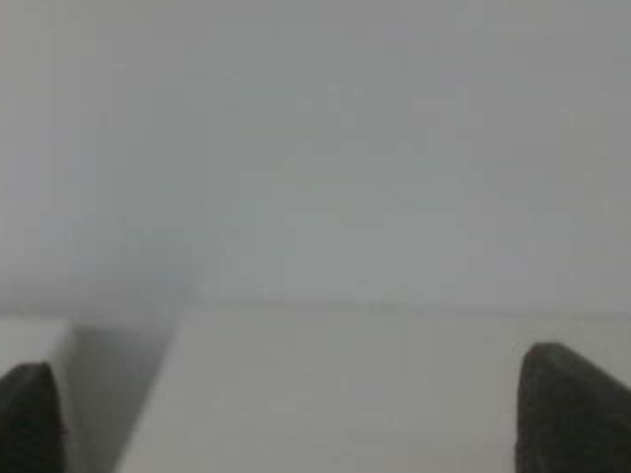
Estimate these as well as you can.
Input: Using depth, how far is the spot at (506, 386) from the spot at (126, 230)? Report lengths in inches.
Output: 13.7
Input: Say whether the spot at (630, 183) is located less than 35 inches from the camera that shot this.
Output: Yes
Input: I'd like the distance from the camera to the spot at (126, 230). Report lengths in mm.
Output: 720
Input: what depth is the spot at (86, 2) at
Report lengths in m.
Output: 0.613
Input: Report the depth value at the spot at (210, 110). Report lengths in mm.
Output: 651
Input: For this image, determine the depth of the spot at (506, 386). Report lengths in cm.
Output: 63.5
